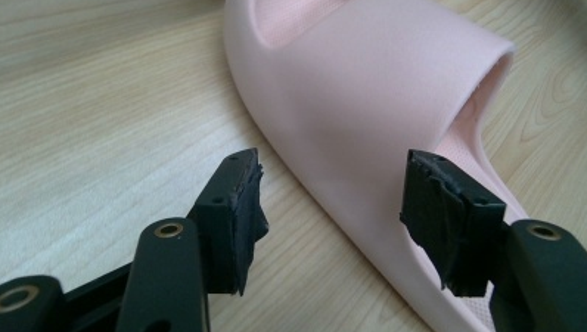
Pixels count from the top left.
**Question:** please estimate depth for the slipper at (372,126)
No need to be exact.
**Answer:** Roughly 13cm.

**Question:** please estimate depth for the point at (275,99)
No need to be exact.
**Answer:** Roughly 15cm.

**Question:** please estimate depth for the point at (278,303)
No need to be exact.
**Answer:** Roughly 15cm.

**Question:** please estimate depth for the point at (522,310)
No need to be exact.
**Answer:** Roughly 6cm.

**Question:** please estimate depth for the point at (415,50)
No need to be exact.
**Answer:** Roughly 13cm.

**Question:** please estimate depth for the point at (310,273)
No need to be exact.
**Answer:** Roughly 16cm.

